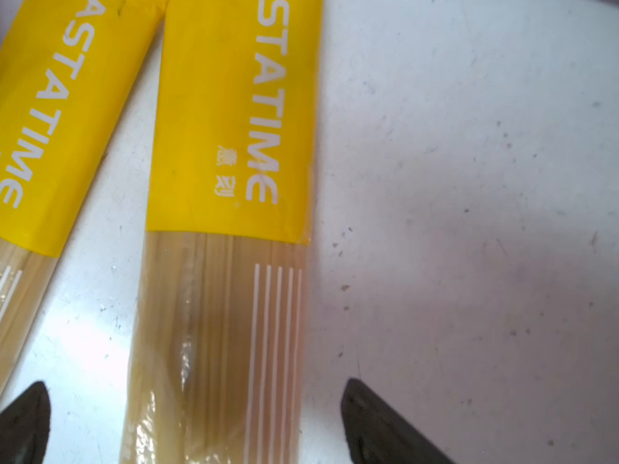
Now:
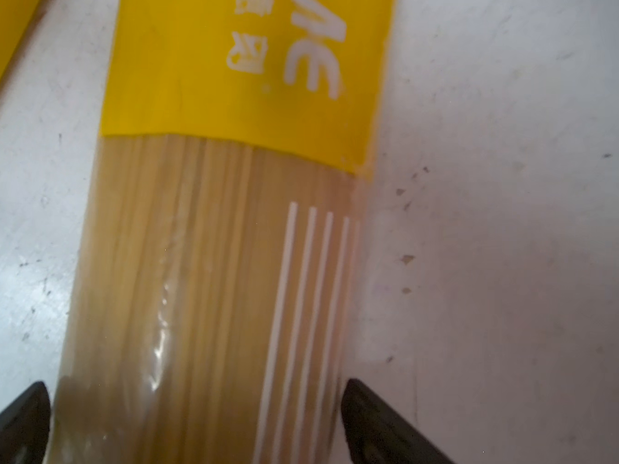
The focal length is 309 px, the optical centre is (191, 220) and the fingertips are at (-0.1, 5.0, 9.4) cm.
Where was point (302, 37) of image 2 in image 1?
[254, 173]
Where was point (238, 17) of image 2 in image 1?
[218, 167]
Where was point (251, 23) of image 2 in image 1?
[226, 170]
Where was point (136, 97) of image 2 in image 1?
[166, 210]
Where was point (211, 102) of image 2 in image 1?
[208, 213]
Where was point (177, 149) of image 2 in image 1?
[192, 239]
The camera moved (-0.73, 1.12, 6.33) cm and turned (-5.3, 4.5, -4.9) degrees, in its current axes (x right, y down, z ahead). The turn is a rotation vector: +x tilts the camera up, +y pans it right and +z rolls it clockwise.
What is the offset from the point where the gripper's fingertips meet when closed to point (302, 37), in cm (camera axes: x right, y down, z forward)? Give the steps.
Match in image 1: (254, 173)
Lens distortion: small
With the camera's turn undone = (254, 173) rotated by (5.3, -4.5, 4.9) degrees = (235, 149)
Disparity in y = 149 - 37 = 112 px
Pixels from centre = 149 - 220 = -71 px
Depth = (focal length · move down - pixels from centre · move ahead) / disparity = (309 · 1.12 - (-71) · 6.33) / 112 = (346.08 - (-449.43)) / 112 = 795.51 / 112 = 7.1 cm
Right of the camera ≈ 2.6 cm
Down from the camera ≈ -4.0 cm
From the fingertips = (right, down, depth) - fingertips = (2.6, -4.0, 7.1) - (-0.1, 5.0, 9.4) = (2.7, -9.0, -2.3) cm
If I closed now, would that point be between the fingertips? no
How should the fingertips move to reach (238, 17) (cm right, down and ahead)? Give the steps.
Match in image 1: (218, 167)
Lens distortion: small
With the camera's turn undone = (218, 167) rotated by (5.3, -4.5, 4.9) degrees = (200, 139)
Disparity in y = 139 - 17 = 122 px
Pixels from centre = 139 - 220 = -81 px
Depth = (focal length · move down - pixels from centre · move ahead) / disparity = (309 · 1.12 - (-81) · 6.33) / 122 = (346.08 - (-512.73)) / 122 = 858.81 / 122 = 7.0 cm
Right of the camera ≈ 1.1 cm
Down from the camera ≈ -4.4 cm
From the fingertips = (right, down, depth) - fingertips = (1.1, -4.4, 7.0) - (-0.1, 5.0, 9.4) = (1.2, -9.4, -2.4) cm
If I closed now, would that point be between the fingertips? no
